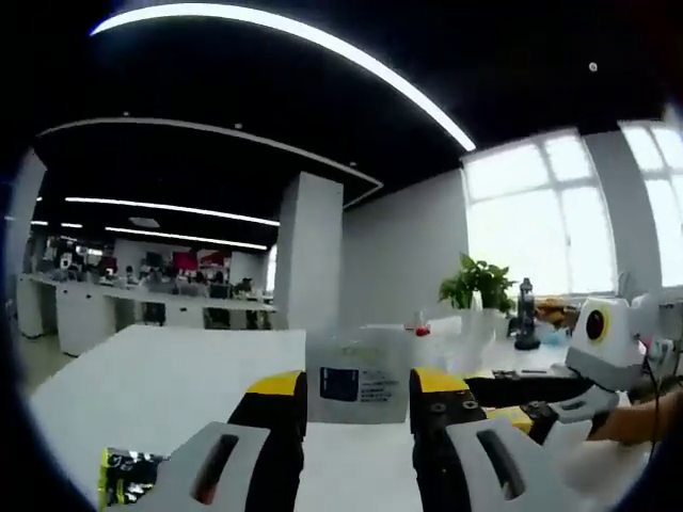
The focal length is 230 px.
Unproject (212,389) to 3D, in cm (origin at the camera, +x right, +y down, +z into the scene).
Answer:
(-23.9, 20.7, 29.3)

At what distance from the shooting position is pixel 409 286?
2.88 m

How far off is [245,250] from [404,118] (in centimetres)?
412.2

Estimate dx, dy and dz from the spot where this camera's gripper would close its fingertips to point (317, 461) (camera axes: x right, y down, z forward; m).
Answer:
(-0.034, 0.152, 0.048)

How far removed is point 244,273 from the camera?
4.54 metres

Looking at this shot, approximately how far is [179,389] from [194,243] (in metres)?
5.00

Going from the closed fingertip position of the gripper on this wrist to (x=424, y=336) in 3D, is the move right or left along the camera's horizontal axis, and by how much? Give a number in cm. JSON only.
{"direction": "right", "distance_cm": 12.0}

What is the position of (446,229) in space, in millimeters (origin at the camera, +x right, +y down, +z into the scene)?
(1121, -468, 2503)

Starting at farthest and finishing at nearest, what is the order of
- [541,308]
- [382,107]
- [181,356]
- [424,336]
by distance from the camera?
[382,107]
[541,308]
[181,356]
[424,336]

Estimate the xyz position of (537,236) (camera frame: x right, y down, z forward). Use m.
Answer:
(1.812, -0.323, 1.651)

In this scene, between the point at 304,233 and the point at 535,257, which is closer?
the point at 535,257

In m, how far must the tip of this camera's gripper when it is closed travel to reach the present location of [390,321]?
3.06

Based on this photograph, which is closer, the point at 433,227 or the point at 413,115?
the point at 413,115

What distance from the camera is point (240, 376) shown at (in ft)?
1.26

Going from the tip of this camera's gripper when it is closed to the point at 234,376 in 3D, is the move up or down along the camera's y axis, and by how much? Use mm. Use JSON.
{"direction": "down", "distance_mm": 165}

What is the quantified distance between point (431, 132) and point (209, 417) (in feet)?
9.54

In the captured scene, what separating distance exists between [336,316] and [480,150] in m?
2.81

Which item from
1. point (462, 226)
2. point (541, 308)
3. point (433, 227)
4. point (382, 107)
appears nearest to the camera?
point (541, 308)

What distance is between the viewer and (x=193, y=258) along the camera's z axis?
381.0 centimetres

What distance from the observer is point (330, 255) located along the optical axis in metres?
2.99

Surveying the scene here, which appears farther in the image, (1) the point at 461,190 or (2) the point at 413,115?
(1) the point at 461,190

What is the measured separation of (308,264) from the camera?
2801 millimetres

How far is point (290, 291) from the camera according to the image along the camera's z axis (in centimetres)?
263.6

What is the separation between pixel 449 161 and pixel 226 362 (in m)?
3.02

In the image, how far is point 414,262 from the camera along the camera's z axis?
2849mm

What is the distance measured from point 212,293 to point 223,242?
1457 millimetres

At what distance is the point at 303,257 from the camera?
2.76 m
